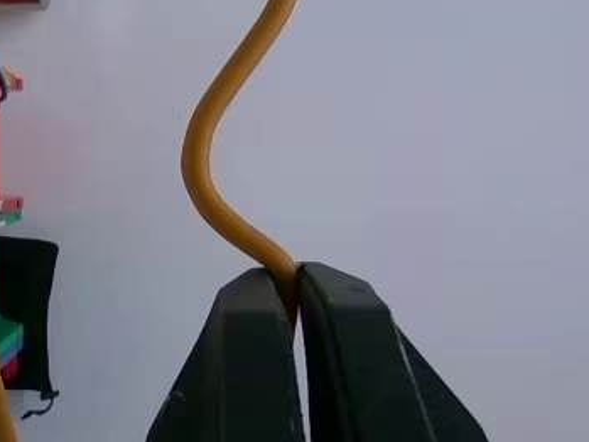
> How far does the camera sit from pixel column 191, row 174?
Somewhere near 0.098 m.
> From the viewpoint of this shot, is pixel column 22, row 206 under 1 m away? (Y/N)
Y
